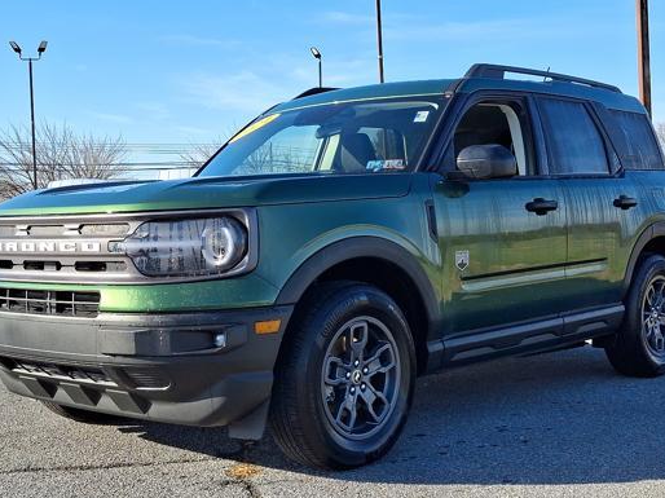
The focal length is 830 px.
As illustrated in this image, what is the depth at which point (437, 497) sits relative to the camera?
3524 mm

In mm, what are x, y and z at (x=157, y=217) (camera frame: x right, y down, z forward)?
(-735, -130, 3485)

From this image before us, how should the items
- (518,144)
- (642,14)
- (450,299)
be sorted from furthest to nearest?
1. (642,14)
2. (518,144)
3. (450,299)

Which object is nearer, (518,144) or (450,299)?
(450,299)

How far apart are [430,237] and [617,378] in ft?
8.43

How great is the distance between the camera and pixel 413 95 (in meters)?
4.90

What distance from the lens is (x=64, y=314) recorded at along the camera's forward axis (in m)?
3.62

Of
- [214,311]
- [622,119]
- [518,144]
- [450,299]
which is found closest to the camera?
[214,311]

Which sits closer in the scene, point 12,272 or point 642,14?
point 12,272

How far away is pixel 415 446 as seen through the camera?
4289 millimetres

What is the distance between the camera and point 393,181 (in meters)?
4.22

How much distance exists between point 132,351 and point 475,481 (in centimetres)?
162

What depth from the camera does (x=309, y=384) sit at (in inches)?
144

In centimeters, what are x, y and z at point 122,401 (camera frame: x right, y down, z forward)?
(-91, 66, 360)

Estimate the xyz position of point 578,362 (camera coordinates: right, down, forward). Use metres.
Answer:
(1.99, 0.92, 6.73)

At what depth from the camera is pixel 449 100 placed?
473 cm

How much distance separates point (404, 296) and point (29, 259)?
1.86 meters

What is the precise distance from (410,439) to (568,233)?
1679 millimetres

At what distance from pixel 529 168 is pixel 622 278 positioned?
118 centimetres

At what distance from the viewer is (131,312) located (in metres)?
3.41

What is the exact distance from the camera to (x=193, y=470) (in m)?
3.88

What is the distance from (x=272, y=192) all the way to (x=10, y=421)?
7.64 feet

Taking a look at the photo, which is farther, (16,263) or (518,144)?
(518,144)
